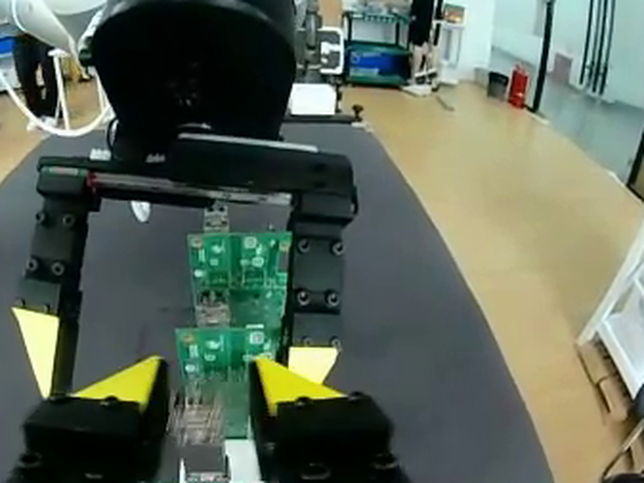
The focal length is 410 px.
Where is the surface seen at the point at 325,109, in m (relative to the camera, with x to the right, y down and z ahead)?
(0.043, -0.776, 2.315)

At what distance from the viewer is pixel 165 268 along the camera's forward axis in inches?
16.52

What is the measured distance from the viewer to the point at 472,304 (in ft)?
1.395

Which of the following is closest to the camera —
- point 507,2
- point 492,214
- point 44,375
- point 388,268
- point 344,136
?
point 44,375

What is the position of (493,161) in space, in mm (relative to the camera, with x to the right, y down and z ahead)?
(1197, -511, 2545)

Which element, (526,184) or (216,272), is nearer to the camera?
(216,272)

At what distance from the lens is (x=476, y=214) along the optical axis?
1.977m

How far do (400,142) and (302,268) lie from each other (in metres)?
2.590

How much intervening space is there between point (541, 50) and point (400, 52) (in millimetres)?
1656

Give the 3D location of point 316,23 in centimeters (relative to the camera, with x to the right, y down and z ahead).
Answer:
(2.2, -125.7, 211.6)

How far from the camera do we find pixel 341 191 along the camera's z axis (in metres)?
0.166

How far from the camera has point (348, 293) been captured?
0.424m

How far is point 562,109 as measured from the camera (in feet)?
11.589

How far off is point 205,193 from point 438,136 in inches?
112.40

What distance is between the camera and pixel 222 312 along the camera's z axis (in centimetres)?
19.0

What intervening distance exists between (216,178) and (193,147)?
0.016 meters

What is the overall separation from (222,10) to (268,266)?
18.3 cm

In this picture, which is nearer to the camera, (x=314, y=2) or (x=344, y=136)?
(x=344, y=136)

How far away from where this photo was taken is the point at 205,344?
0.601 ft

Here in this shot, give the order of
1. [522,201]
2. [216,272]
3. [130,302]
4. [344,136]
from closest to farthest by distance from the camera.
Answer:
[216,272] → [130,302] → [344,136] → [522,201]

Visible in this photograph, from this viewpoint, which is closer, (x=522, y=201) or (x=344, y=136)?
(x=344, y=136)

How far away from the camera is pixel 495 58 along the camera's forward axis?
4.183 metres

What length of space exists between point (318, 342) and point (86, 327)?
28.9 centimetres
